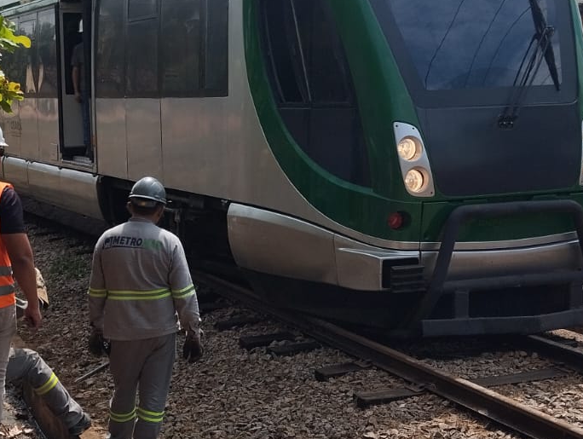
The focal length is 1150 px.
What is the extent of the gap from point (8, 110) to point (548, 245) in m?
3.81

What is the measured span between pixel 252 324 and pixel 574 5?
11.1ft

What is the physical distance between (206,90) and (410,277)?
8.24 feet

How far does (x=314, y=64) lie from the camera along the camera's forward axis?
783 cm

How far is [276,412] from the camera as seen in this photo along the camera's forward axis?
6873mm

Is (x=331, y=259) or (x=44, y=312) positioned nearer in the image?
(x=331, y=259)

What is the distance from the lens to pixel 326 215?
25.2ft

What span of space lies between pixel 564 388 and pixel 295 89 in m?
2.66

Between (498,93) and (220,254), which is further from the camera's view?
(220,254)

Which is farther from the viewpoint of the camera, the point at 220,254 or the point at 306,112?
the point at 220,254

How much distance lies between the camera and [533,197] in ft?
25.9

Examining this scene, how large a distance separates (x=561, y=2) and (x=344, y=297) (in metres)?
2.64

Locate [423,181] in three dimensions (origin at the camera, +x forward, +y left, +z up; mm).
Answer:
(7460, -845, 245)

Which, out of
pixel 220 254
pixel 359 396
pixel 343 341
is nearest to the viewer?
pixel 359 396

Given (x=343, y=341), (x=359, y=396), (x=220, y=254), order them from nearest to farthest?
1. (x=359, y=396)
2. (x=343, y=341)
3. (x=220, y=254)

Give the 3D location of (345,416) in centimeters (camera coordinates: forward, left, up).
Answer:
(659, -30, -111)

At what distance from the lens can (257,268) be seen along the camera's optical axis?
8512mm

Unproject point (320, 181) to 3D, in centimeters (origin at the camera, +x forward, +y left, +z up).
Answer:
(772, -19, 25)

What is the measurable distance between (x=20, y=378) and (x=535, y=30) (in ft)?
14.0

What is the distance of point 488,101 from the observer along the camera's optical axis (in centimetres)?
776

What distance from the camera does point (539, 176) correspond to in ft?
26.0

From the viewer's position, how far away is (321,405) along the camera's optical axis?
685 cm

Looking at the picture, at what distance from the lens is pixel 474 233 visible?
767 cm
